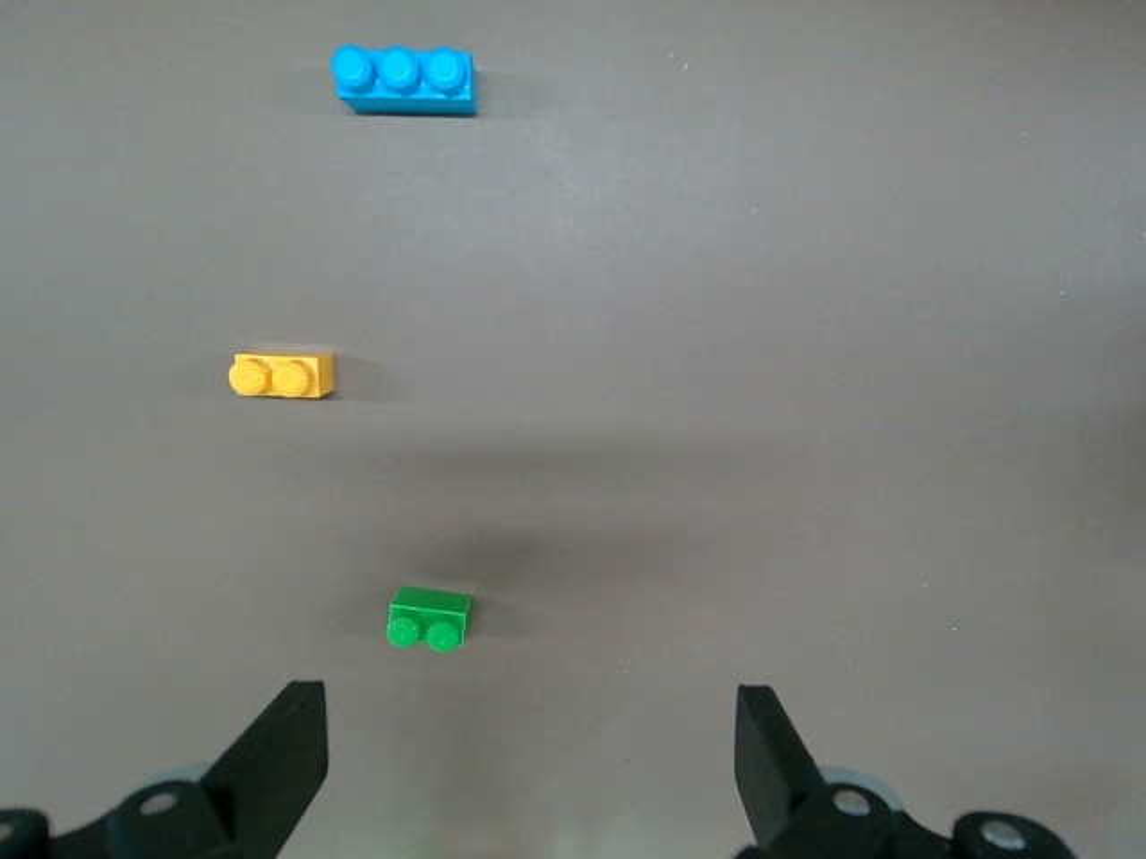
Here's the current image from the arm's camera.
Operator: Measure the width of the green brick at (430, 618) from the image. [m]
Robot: It's about 0.063 m across.
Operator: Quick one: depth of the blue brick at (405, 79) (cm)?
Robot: I'd estimate 47.0 cm.
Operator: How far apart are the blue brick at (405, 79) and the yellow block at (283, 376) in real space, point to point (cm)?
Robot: ~22.6 cm
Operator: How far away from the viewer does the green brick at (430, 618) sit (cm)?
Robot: It's about 56.0 cm away.
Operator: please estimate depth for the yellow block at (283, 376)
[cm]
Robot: Maybe 51.0 cm.
